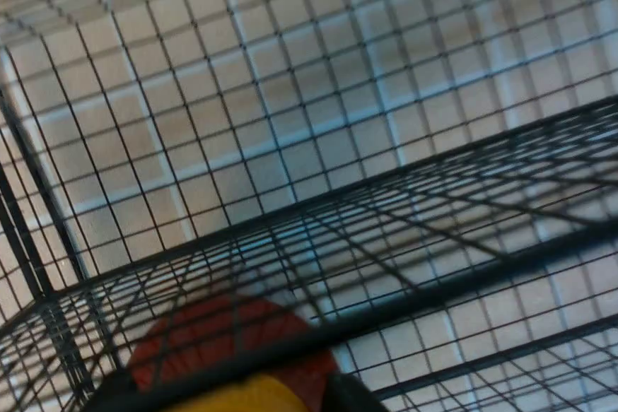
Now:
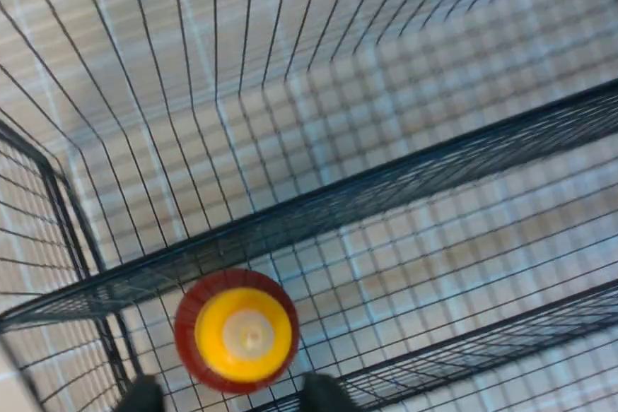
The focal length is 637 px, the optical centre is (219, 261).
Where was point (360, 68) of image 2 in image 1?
out of view
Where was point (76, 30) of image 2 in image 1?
out of view
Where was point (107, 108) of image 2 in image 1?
out of view
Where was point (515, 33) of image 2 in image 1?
out of view
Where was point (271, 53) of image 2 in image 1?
out of view
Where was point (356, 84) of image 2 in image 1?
out of view
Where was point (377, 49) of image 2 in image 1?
out of view
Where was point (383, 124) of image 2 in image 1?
out of view
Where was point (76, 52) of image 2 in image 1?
out of view
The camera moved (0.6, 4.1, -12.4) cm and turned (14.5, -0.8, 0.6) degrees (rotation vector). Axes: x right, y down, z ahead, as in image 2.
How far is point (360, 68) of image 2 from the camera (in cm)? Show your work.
Match in image 1: out of view, so can't triangulate
Depth ~ 39.5 cm
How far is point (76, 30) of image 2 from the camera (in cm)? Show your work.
Match in image 1: out of view, so can't triangulate
Depth ~ 39.7 cm
